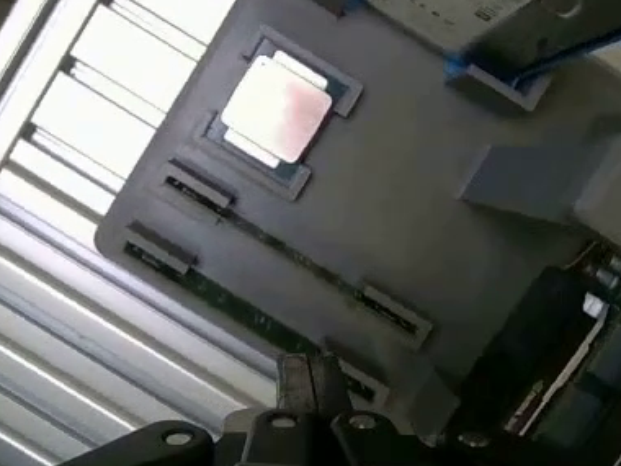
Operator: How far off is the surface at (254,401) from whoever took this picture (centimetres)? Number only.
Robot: 33.7
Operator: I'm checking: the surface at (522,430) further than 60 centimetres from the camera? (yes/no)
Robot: No.
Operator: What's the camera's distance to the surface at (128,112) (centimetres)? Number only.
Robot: 31.7
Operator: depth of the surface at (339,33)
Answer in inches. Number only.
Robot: 12.1
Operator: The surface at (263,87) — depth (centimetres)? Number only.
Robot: 29.6
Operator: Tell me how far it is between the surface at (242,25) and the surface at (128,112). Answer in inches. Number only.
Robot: 2.9
